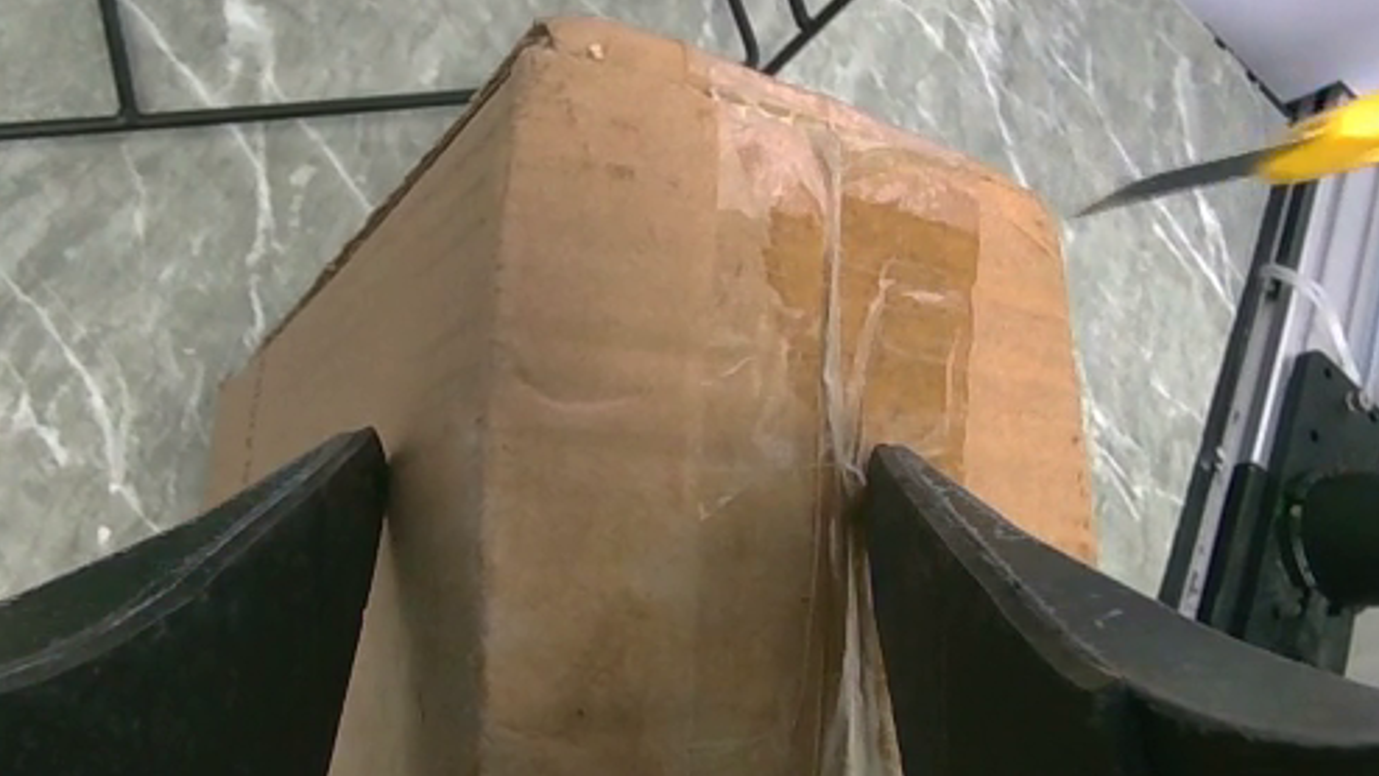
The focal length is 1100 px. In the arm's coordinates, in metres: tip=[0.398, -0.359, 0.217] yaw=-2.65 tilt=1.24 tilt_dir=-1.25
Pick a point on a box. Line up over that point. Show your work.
Box: at (632, 327)
Going straight down, the gripper lands at: (620, 466)
Offset right in the picture ~ -0.008 m
Offset up in the picture ~ 0.012 m
Picture right, in the arm's axes = (cos(yaw), sin(yaw)) = (cos(-2.65), sin(-2.65)) = (-0.882, -0.472)
Picture up, in the arm's axes = (-sin(yaw), cos(yaw)) = (0.472, -0.882)
Move = offset right * picture right + offset up * picture up = -0.008 * (-0.882, -0.472) + 0.012 * (0.472, -0.882) = (0.013, -0.007) m
Goal = tip + move = (0.398, -0.359) + (0.013, -0.007) = (0.411, -0.366) m
Length of the move = sqrt(0.013**2 + (-0.007)**2) = 0.015 m
Already lined up (within 0.02 m)? 0.015 < 0.02, so yes
